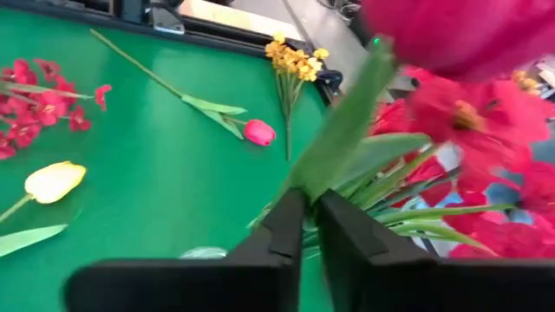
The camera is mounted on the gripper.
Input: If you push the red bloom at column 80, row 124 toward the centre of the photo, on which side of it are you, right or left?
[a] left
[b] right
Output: [a]
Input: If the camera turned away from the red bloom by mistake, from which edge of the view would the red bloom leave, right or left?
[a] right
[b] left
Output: [b]
